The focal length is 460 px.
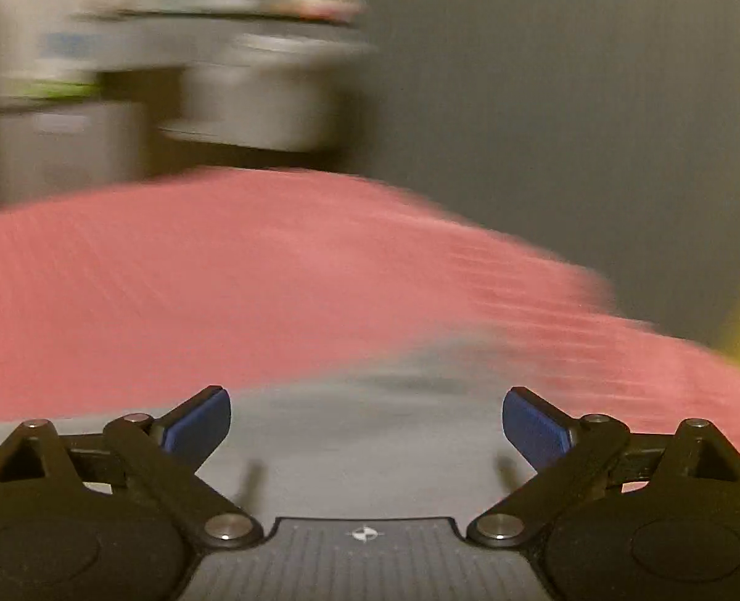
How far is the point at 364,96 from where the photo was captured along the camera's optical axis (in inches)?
54.56

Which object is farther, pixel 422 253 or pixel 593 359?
pixel 422 253

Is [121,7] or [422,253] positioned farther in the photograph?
[121,7]

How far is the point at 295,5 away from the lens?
1.26 metres

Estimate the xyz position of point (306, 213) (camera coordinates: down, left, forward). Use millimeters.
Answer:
(-76, 55, 395)

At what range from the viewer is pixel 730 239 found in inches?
23.93

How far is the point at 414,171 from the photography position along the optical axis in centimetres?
127.5

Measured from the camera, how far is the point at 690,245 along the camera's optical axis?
26.84 inches

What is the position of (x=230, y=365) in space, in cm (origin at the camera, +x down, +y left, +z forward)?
(3.5, 7.4, 23.6)

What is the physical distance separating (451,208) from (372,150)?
1.291 ft

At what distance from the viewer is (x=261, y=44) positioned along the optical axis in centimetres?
101.4

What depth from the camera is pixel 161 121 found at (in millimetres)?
1155

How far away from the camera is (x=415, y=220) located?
1.262ft

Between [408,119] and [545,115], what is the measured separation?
18.23 inches

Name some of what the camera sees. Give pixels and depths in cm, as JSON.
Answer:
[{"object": "bedspread", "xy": [111, 297], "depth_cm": 27.4}]

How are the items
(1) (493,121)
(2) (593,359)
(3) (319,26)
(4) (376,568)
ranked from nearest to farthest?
1. (4) (376,568)
2. (2) (593,359)
3. (1) (493,121)
4. (3) (319,26)

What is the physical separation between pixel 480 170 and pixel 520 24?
1.231 feet

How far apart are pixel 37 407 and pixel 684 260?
918 millimetres
